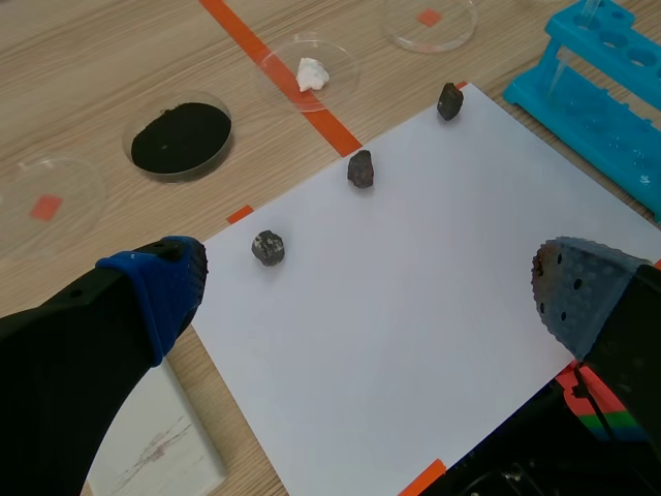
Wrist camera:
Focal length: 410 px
### The white paper sheet located at <413, 352> — depth?
Roughly 251 mm.

### Where along the depth axis is the spot at pixel <81, 361>, counting from the camera?
Around 70 mm.

### Give an estimate of the distance between the white paper sheet located at <413, 352> and the spot at pixel <81, 361>.
I get 208 mm.

